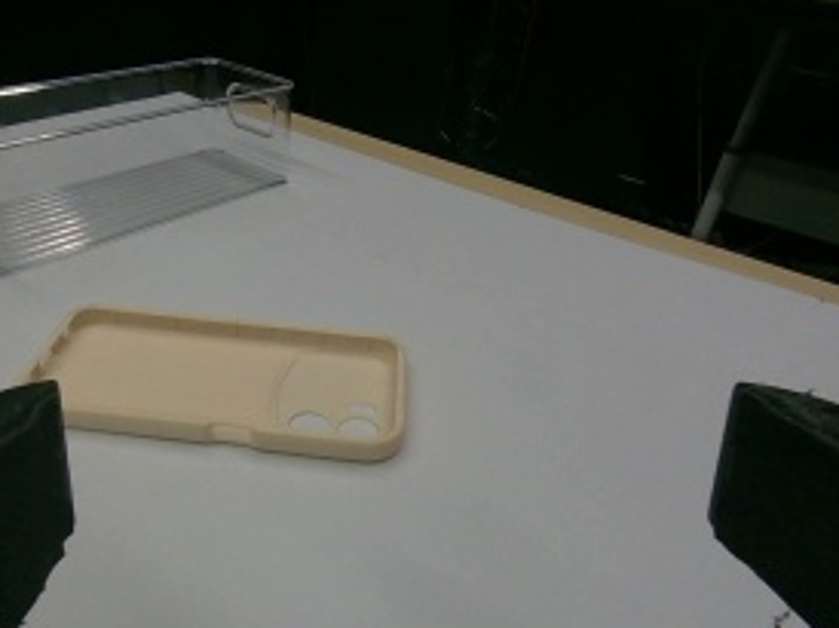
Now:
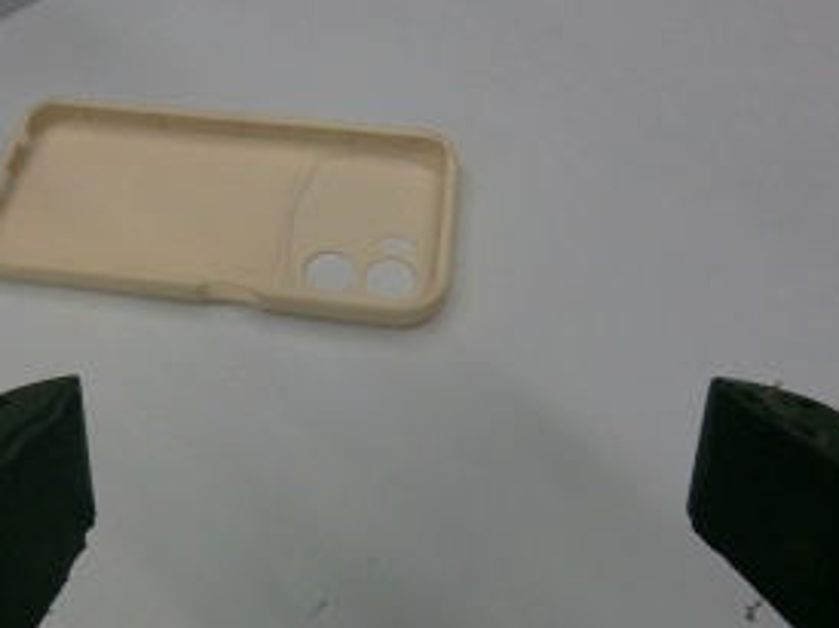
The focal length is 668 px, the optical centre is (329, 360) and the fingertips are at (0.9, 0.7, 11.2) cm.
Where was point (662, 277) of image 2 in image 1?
[577, 430]
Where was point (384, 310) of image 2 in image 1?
[355, 445]
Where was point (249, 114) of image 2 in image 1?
[247, 320]
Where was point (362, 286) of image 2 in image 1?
[337, 433]
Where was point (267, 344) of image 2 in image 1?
[260, 474]
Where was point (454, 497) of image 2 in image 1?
[423, 583]
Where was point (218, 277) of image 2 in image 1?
[223, 419]
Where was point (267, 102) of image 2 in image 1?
[259, 317]
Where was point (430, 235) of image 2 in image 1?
[388, 400]
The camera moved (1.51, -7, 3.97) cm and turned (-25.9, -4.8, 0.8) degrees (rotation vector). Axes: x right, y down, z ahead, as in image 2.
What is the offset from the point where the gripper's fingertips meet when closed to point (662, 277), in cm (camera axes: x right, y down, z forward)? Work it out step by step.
Same point in image 1: (577, 430)
Lens distortion: small
With the camera's turn undone = (577, 430) rotated by (25.9, 4.8, -0.8) degrees = (660, 110)
Disparity in y = 110 − 277 = -167 px
Pixels from centre = 110 − 360 = -250 px
Depth = (focal length × move down − pixels from centre × move ahead) ÷ disparity = (668 × (-7) − (-250) × 3.97) ÷ (-167) = (-4676 − (-992.5)) ÷ (-167) = -3683.5 ÷ (-167) = 22.1 cm
Right of the camera = (x − centre x) × depth ÷ focal length = (662 − 329) × 22.1 ÷ 668 = 11.0 cm
Down from the camera = (y − centre y) × depth ÷ focal length = (277 − 360) × 22.1 ÷ 668 = -2.7 cm
From the fingertips = (right, down, depth) − fingertips = (11.0, -2.7, 22.1) − (0.9, 0.7, 11.2) = (10.1, -3.4, 10.9) cm
Is that point where the fingertips would close? no
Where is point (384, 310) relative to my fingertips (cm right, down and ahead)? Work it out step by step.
Same point in image 1: (355, 445)
Lens distortion: small
With the camera's turn undone = (355, 445) rotated by (25.9, 4.8, -0.8) degrees = (414, 133)
Disparity in y = 133 − 310 = -177 px
Pixels from centre = 133 − 360 = -227 px
Depth = (focal length × move down − pixels from centre × move ahead) ÷ disparity = (668 × (-7) − (-227) × 3.97) ÷ (-177) = (-4676 − (-901.19)) ÷ (-177) = -3774.81 ÷ (-177) = 21.3 cm
Right of the camera = (x − centre x) × depth ÷ focal length = (384 − 329) × 21.3 ÷ 668 = 1.8 cm
Down from the camera = (y − centre y) × depth ÷ focal length = (310 − 360) × 21.3 ÷ 668 = -1.6 cm
From the fingertips = (right, down, depth) − fingertips = (1.8, -1.6, 21.3) − (0.9, 0.7, 11.2) = (0.9, -2.3, 10.1) cm
Is that point where the fingertips would close? no
